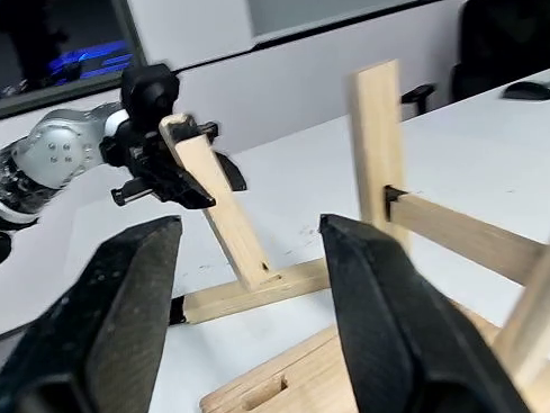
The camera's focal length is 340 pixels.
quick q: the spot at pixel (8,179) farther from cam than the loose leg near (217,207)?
Yes.
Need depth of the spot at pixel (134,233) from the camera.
8.0 cm.
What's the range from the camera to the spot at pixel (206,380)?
31.2 cm.
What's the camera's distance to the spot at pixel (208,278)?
44.4 cm.
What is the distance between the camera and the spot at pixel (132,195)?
27.7 cm.
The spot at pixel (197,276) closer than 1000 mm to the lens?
Yes.
